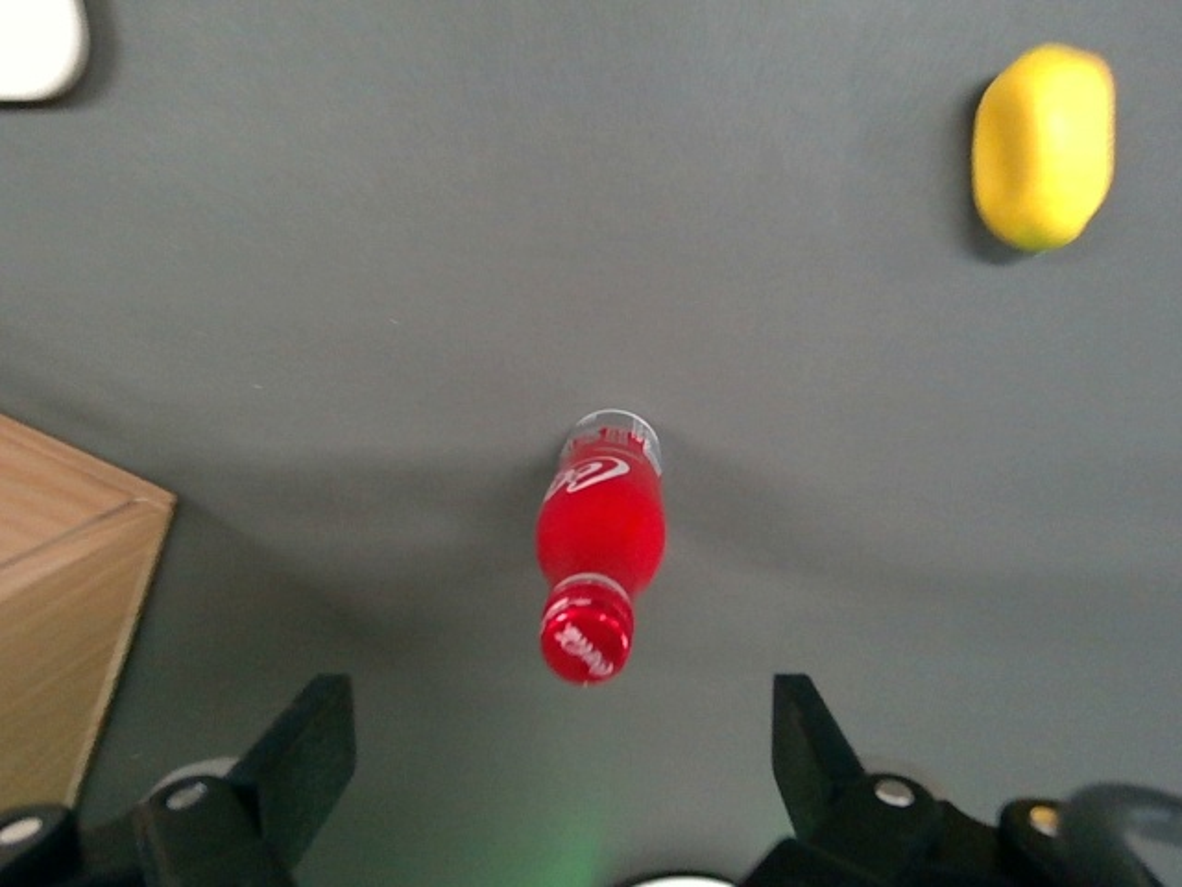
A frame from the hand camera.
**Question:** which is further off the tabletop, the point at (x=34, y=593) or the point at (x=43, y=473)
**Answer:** The point at (x=34, y=593)

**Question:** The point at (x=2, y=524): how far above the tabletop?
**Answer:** 0.081 m

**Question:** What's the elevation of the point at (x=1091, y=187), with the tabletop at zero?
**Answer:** 0.042 m

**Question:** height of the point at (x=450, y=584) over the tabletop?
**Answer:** 0.000 m

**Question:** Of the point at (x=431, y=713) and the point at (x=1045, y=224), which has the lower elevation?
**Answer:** The point at (x=431, y=713)

